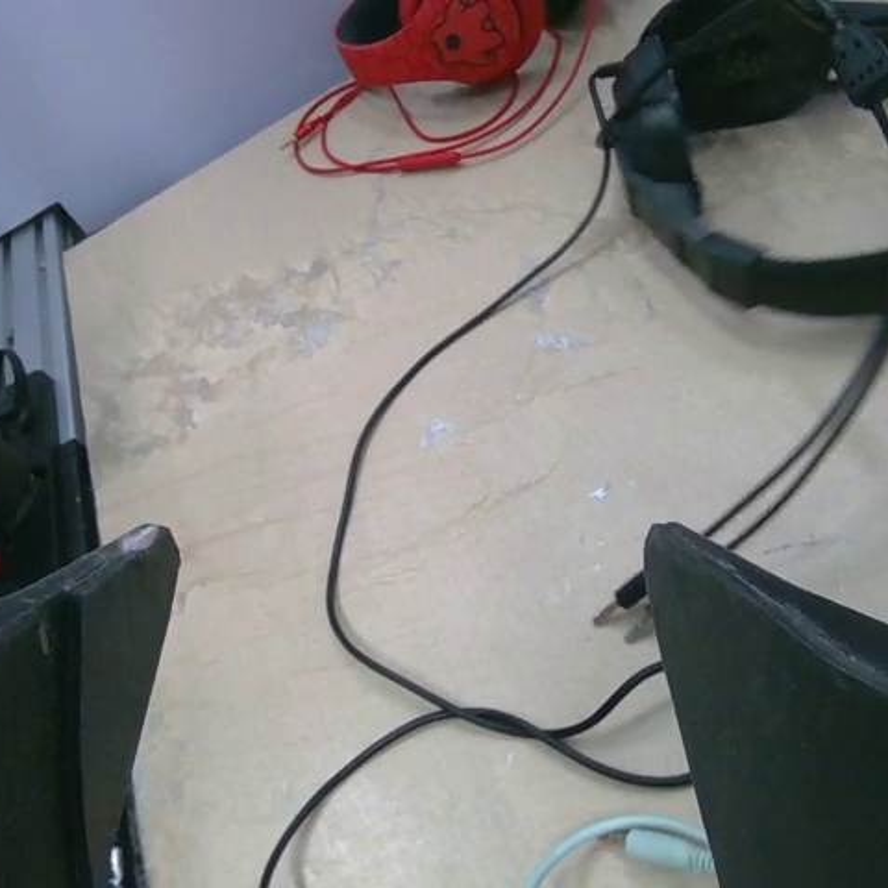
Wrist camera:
Q1. With the black headset at (x=726, y=69) held fixed, is a leftward move what the gripper needs to line up with it? Write 1 for yes and 0 for no.
A1. 0

Q2. If the robot picked up the black headset at (x=726, y=69), would it need to carry it left or right to reach the red headset at (x=409, y=41)?
A2. Left.

Q3. If the camera-carrying gripper advances 4.6 inches, do the fingertips stop short of the point even with the black headset at (x=726, y=69)? Write 1 for yes and 0 for no.
A3. 1

Q4. Would the fingertips end up beyond the red headset at (x=409, y=41) if the gripper moved forward exactly 30 inches? Write 1 for yes and 0 for no.
A4. 1

